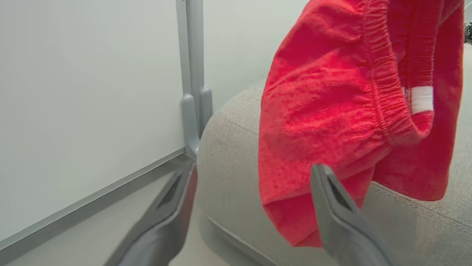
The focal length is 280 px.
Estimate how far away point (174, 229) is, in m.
0.080
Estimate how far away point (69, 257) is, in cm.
59.5
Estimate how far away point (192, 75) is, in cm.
75.1
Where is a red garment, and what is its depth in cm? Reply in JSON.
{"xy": [362, 85], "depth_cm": 18.1}
